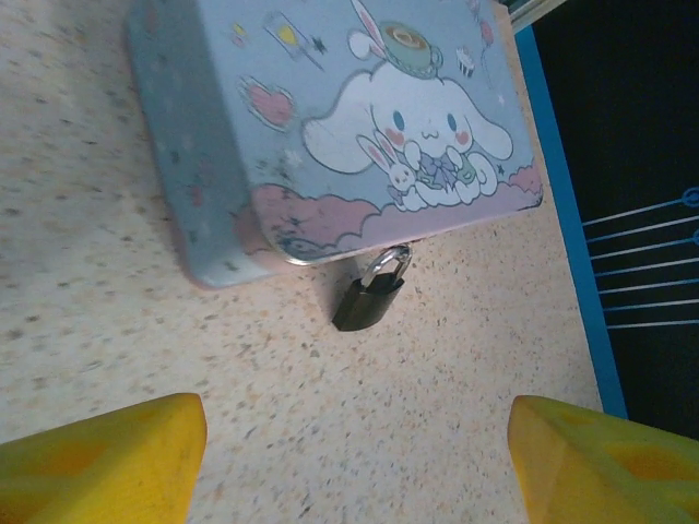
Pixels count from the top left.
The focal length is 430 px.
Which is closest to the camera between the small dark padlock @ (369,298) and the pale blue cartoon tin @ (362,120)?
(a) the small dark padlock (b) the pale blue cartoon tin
(b) the pale blue cartoon tin
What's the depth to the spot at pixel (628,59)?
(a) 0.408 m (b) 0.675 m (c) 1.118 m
(a) 0.408 m
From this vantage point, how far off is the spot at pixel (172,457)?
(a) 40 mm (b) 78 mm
(b) 78 mm
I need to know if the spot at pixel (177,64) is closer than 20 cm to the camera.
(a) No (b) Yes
(b) Yes
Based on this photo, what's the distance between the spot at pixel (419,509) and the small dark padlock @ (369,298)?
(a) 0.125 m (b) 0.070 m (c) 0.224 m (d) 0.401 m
(a) 0.125 m
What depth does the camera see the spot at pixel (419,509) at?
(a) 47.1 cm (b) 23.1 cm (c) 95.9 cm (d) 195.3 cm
(b) 23.1 cm
